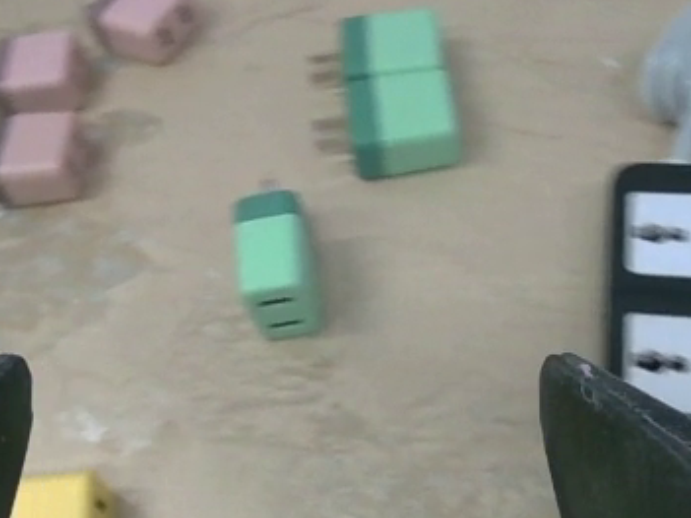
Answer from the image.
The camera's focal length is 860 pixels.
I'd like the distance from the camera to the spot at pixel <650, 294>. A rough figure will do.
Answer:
~289 mm
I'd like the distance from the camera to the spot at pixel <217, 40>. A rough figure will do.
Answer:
~456 mm
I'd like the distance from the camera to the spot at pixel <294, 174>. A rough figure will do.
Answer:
~395 mm
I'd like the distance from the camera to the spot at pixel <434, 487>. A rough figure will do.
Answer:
~303 mm
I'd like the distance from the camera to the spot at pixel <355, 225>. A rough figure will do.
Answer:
~374 mm
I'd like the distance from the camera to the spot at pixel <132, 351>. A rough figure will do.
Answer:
~355 mm
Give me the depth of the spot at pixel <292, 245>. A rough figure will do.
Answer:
~322 mm
